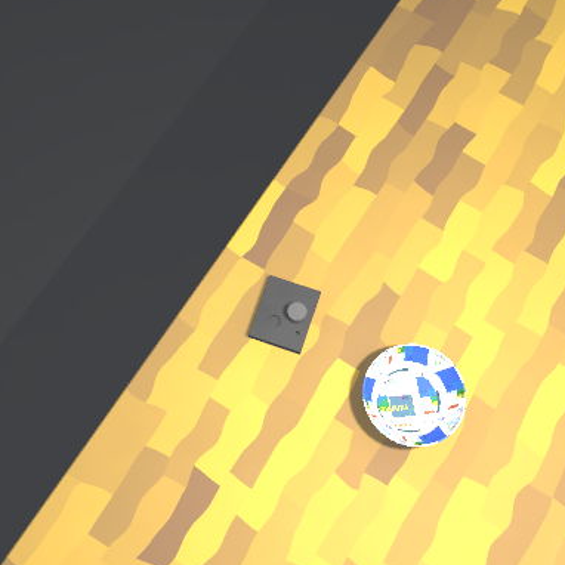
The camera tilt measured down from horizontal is 69 degrees.
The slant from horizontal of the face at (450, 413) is 59 degrees.
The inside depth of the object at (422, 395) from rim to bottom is 0.033 m.
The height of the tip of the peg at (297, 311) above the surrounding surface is 0.012 m.
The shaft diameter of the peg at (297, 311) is 0.021 m.
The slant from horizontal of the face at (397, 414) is 0 degrees.
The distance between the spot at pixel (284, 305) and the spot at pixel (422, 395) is 0.179 m.
